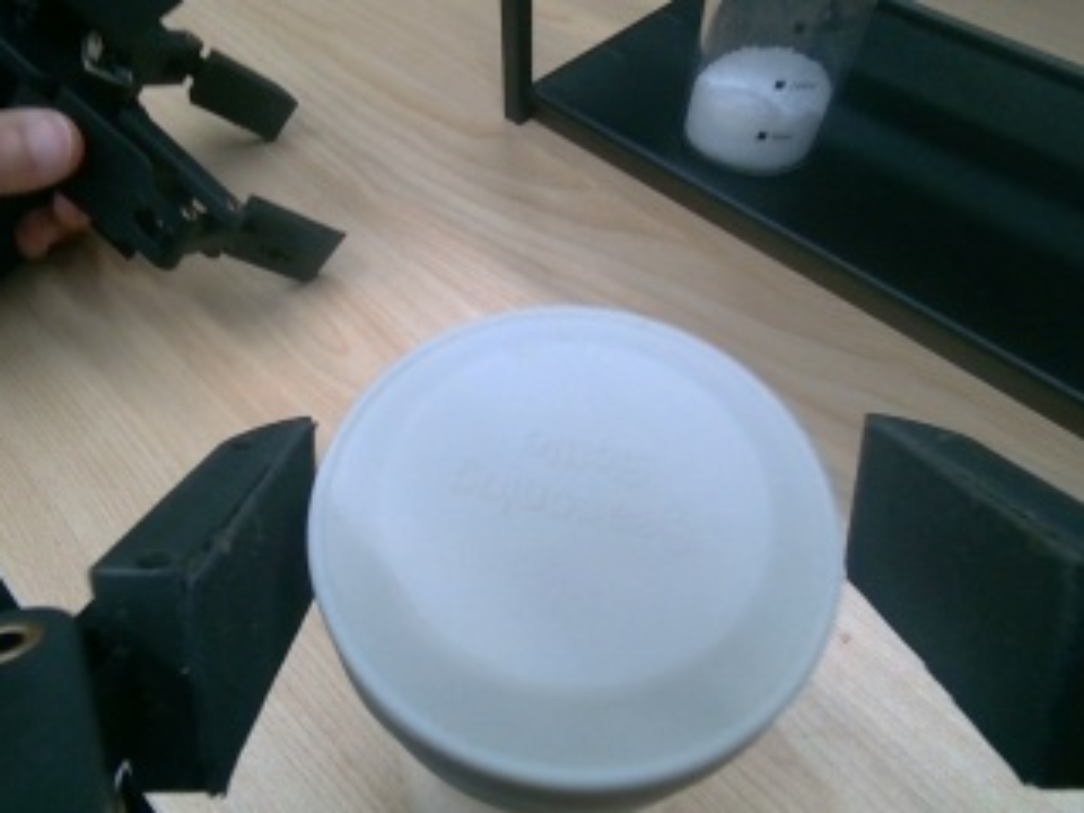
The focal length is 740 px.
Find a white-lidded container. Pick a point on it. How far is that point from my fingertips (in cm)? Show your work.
Where the fingertips would meet: pixel (572, 464), depth ≈ 11.2 cm
White-lidded container: pixel (574, 560), depth ≈ 7.2 cm
Forward = object depth - fingertip depth = 7.2 - 11.2 = -4.0 cm
Right of the fingertips ≈ -0.3 cm
Down from the fingertips ≈ 0.6 cm
Total distance = √(forward² + right² + down²) = √((-4.0)² + (-0.3)² + 0.6²) = 4.1 cm
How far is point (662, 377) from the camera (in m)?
0.081
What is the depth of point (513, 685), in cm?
6.7
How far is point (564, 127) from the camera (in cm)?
31.6
